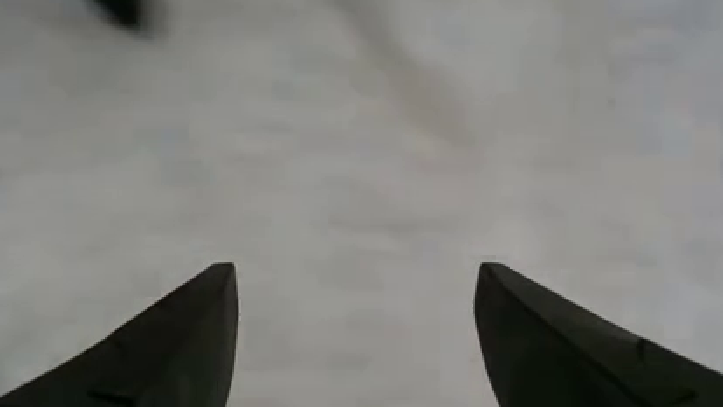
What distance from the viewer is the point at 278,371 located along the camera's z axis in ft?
0.63

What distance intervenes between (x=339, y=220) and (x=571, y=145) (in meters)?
0.09

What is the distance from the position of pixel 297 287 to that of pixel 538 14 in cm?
13.7

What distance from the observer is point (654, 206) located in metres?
0.21

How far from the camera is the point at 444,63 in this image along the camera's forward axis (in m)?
0.22

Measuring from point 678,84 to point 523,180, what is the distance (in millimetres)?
69

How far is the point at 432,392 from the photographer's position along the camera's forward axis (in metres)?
0.19

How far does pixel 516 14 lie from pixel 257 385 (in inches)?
6.55

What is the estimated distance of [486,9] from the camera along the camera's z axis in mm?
222

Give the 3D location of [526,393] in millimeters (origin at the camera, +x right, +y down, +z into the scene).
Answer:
(25, 29, 89)

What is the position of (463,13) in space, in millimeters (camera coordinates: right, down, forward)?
(39, -73, 221)

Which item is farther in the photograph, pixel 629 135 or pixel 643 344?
pixel 629 135

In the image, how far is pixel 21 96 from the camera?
0.21 metres

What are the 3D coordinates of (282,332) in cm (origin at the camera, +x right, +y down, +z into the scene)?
(-2.8, 4.4, 19.4)

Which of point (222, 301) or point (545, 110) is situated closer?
point (222, 301)

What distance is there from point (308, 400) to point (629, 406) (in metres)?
0.14

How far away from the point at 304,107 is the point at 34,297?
0.12m

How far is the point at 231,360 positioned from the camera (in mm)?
96

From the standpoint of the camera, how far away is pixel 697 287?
0.20 meters

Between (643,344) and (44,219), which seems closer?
(643,344)

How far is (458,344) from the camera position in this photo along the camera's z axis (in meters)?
0.20
